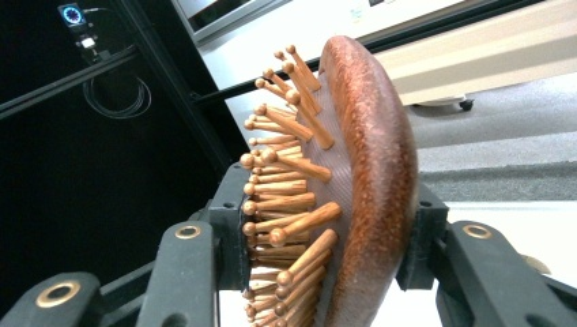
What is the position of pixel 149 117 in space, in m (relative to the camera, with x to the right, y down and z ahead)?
(-0.650, -0.217, 1.384)

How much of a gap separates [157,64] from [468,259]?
1.466m

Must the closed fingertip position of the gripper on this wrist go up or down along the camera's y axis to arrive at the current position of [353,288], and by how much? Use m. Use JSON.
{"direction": "down", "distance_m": 0.020}

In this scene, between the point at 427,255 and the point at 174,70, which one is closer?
the point at 427,255

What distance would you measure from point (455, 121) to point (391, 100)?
5.853ft

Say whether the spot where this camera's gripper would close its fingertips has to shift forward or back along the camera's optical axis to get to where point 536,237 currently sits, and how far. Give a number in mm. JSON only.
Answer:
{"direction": "forward", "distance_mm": 231}

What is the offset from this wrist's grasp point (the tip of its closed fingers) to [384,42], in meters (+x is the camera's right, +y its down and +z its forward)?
(0.285, -0.373, 0.775)

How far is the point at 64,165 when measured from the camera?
114.1 cm

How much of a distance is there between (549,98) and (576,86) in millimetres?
132

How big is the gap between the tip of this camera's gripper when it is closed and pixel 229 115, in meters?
1.343

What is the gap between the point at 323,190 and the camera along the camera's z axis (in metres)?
0.083

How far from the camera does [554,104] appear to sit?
1391 mm

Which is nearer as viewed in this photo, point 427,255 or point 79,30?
point 427,255

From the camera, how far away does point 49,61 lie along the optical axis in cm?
110.6

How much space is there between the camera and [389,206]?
0.061m

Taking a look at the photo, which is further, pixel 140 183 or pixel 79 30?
pixel 140 183

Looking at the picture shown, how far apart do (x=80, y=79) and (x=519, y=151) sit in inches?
71.16

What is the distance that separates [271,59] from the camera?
4.535 feet

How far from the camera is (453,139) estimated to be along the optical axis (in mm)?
1483

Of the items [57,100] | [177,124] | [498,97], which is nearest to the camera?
[57,100]

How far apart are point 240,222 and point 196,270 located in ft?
0.071

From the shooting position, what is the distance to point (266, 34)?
1.324m

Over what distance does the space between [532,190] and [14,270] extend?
6.115ft

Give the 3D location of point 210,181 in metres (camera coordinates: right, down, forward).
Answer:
(-0.423, 0.098, 1.625)

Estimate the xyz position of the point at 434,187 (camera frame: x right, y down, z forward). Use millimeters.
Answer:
(644, 101, 1282)

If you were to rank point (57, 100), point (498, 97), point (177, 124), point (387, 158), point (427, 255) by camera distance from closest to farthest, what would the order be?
point (387, 158) → point (427, 255) → point (57, 100) → point (177, 124) → point (498, 97)

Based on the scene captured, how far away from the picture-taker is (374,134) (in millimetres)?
64
